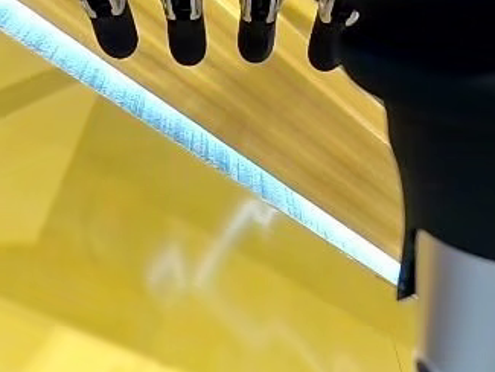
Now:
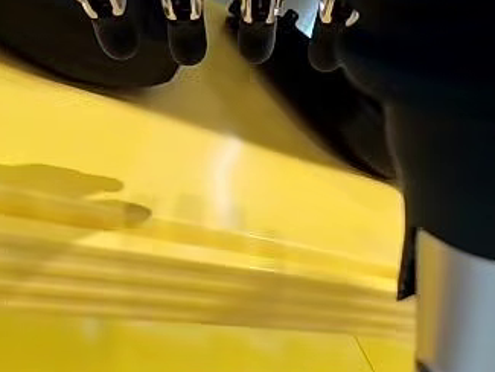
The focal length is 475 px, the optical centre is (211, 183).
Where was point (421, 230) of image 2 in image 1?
on the gripper
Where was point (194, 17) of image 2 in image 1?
on the gripper
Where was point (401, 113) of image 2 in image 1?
on the gripper
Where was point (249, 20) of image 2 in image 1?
on the gripper
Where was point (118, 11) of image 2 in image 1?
on the gripper
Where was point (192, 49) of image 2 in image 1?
on the gripper
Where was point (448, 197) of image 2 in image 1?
on the gripper
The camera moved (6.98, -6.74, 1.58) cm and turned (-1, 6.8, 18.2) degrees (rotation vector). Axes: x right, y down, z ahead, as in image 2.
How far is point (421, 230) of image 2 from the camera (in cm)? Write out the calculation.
In image 1: it moves with the camera, so can't triangulate
Depth by eye ≈ 6.9 cm
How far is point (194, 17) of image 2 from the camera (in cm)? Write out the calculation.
In image 1: it moves with the camera, so can't triangulate
Depth by eye ≈ 16.7 cm
